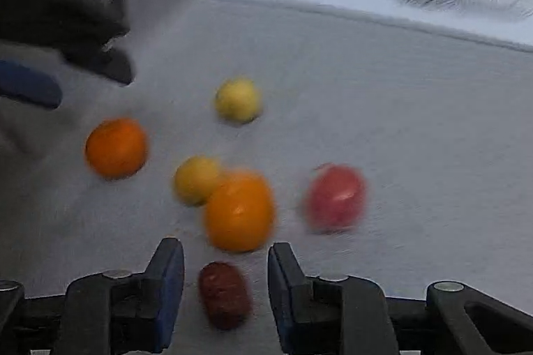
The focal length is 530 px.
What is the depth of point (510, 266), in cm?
22.2
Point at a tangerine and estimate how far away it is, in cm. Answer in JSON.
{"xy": [116, 150], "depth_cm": 30.6}
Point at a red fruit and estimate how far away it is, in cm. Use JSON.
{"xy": [337, 194], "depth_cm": 25.0}
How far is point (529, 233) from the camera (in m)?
0.23
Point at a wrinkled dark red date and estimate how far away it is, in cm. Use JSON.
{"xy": [224, 295], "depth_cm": 23.3}
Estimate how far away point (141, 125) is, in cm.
34.5
